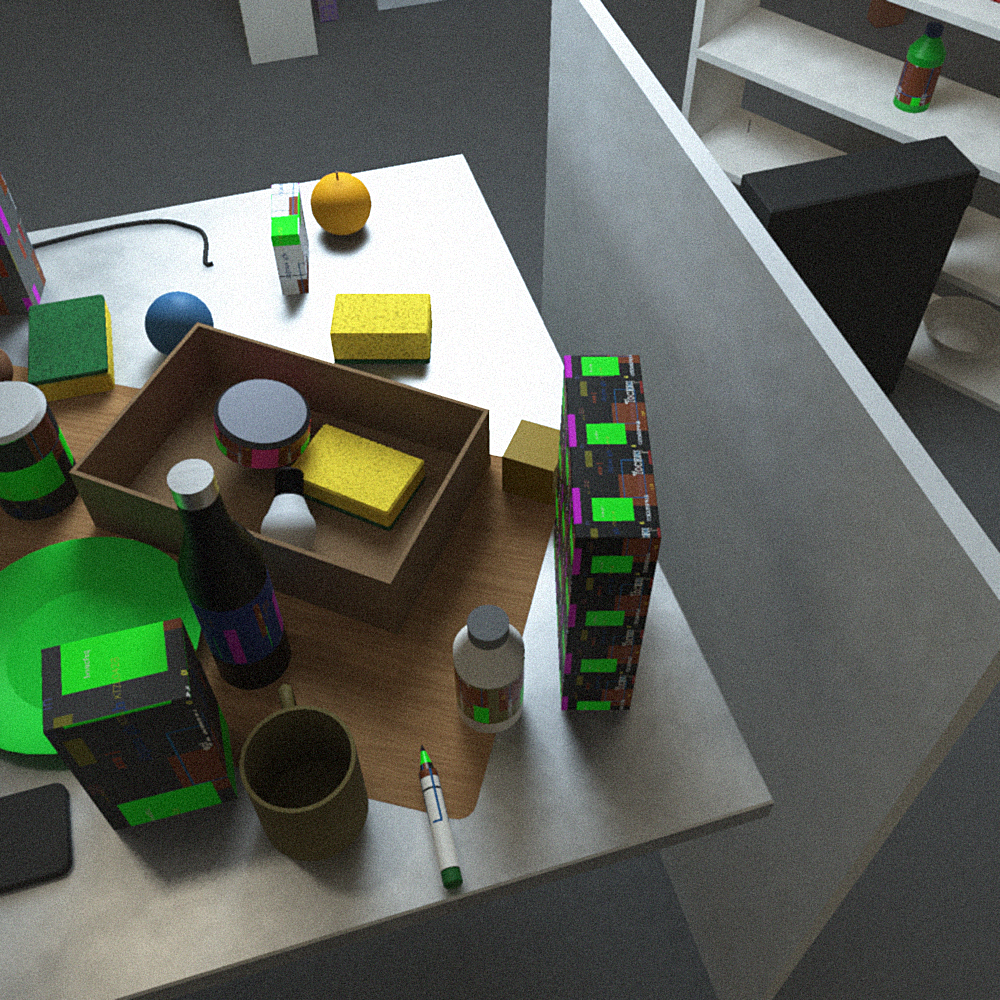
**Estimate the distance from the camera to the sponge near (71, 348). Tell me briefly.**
1077 mm or so.

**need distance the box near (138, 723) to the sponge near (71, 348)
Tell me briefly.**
514 mm

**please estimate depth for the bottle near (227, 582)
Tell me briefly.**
About 763 mm from the camera.

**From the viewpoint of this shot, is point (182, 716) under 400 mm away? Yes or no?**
no

